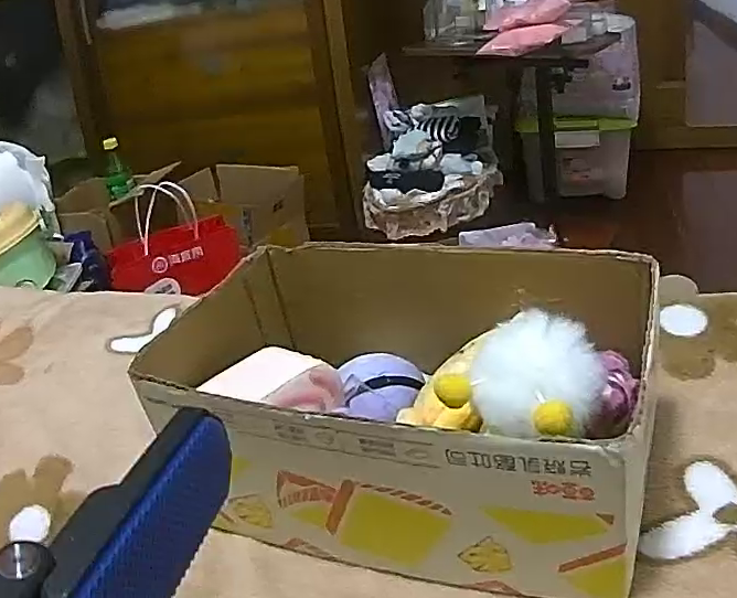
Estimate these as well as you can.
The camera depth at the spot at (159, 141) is 1681 millimeters.
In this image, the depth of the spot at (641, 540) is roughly 309 millimeters.
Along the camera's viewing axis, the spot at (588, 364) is 282 millimeters out.
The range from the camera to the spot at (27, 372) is 559 millimeters.
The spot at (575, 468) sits 240 millimeters from the camera.
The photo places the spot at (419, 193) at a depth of 1359 millimeters.
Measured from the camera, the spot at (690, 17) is 1705 millimeters away.
